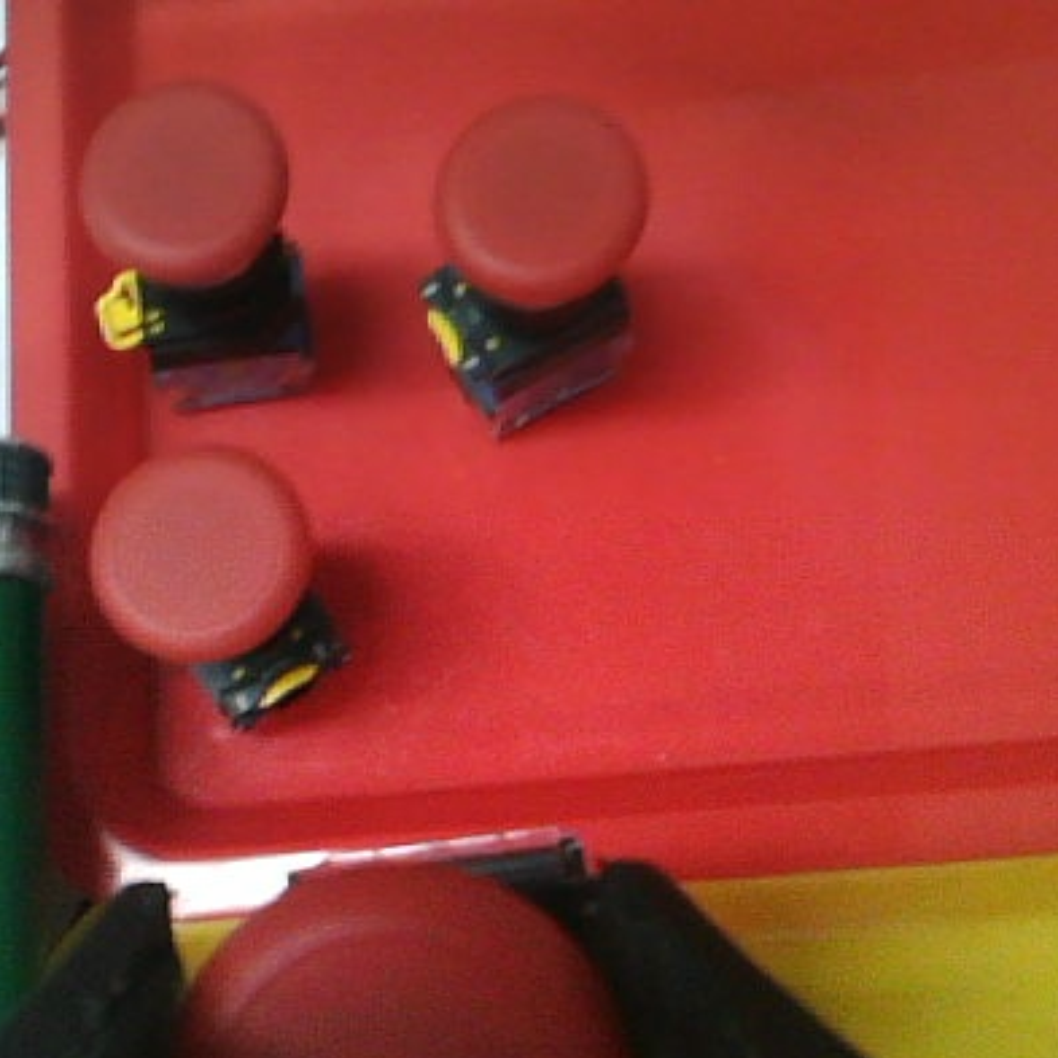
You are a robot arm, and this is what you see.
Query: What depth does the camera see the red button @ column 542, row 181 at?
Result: The red button @ column 542, row 181 sits about 23.9 centimeters away.
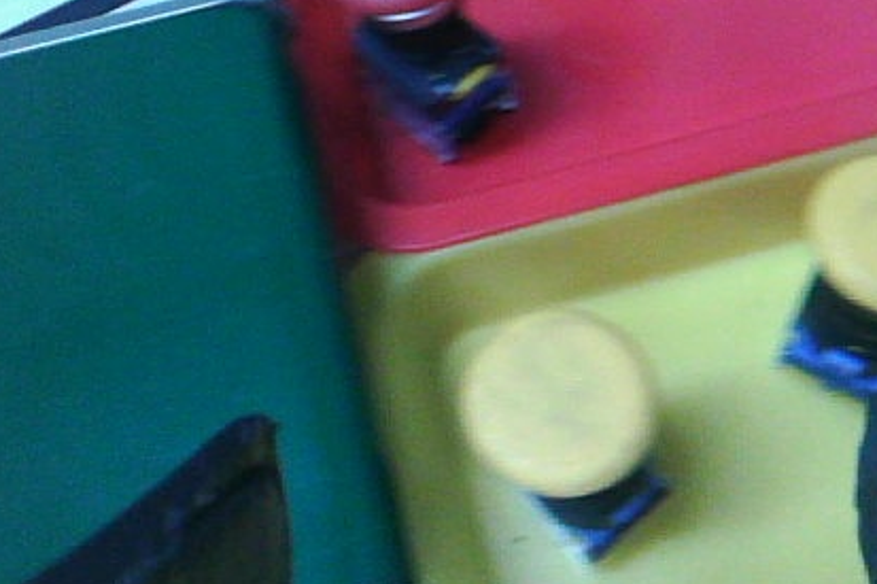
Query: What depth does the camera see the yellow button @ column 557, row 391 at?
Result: The yellow button @ column 557, row 391 sits about 20.5 centimeters away.
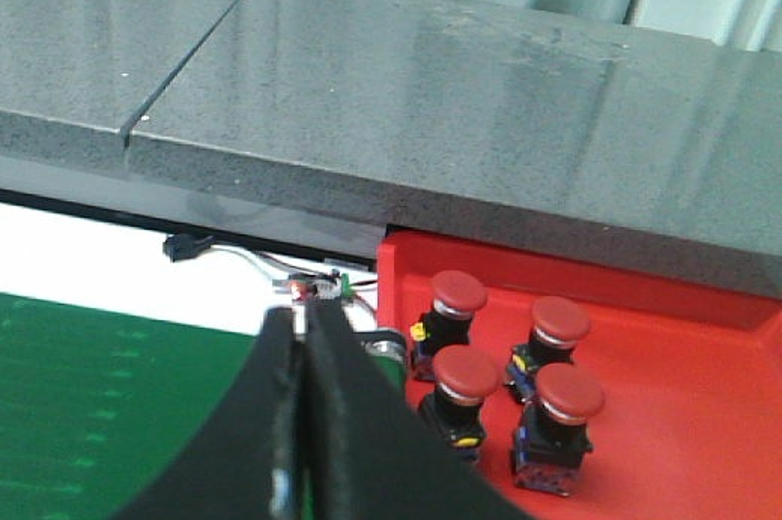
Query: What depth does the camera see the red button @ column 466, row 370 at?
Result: The red button @ column 466, row 370 sits about 42.6 centimeters away.
